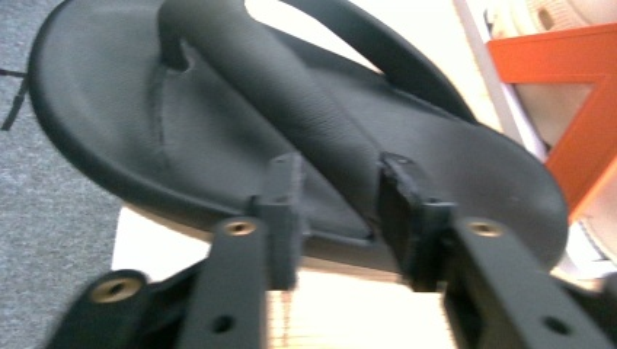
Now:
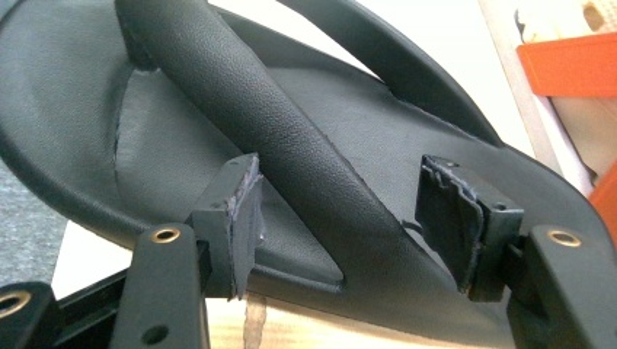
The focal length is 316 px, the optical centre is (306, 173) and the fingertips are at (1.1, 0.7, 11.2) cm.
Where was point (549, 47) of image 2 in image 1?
[512, 42]
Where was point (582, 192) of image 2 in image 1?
[540, 161]
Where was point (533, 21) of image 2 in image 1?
[499, 21]
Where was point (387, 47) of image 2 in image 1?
[388, 45]
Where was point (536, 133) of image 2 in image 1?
[503, 112]
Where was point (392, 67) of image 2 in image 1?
[391, 62]
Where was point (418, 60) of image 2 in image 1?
[412, 56]
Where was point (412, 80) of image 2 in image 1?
[407, 72]
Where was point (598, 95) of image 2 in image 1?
[551, 82]
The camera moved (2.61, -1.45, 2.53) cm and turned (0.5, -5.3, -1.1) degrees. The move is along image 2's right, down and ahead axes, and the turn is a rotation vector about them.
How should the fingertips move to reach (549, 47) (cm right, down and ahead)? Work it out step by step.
Match in image 1: (512, 42)
Lens distortion: small
With the camera's turn undone = (512, 42) rotated by (-0.5, 5.3, 1.1) degrees = (558, 41)
Shift in x = 558 - 549 = 9 px, too small to triangulate
Depth by eye: about 18.1 cm
Right of the camera: about 14.1 cm
Down from the camera: about -7.3 cm
Offset = (right, down, depth) - fingertips = (14.1, -7.3, 18.1) - (1.1, 0.7, 11.2) = (13.0, -8.0, 6.9) cm
Between the fingers? no
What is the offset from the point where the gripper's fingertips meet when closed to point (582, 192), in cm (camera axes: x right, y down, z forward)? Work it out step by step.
Match in image 1: (540, 161)
Lens distortion: small
With the camera's turn undone = (540, 161) rotated by (-0.5, 5.3, 1.1) degrees = (589, 168)
Shift in y = 168 - 192 = -24 px
Pixels from centre = 168 - 173 = -5 px
Depth = (focal length * move down - pixels from centre * move ahead) / shift = (316 * (-1.45) - (-5) * 2.53) / (-24) = (-458.2 - (-12.65)) / (-24) = -445.55 / (-24) = 18.6 cm
Right of the camera = (x - centre x) * depth / focal length = (582 - 306) * 18.6 / 316 = 16.2 cm
Down from the camera = (y - centre y) * depth / focal length = (192 - 173) * 18.6 / 316 = 1.1 cm
Offset = (right, down, depth) - fingertips = (16.2, 1.1, 18.6) - (1.1, 0.7, 11.2) = (15.1, 0.4, 7.4) cm
Between the fingers? no
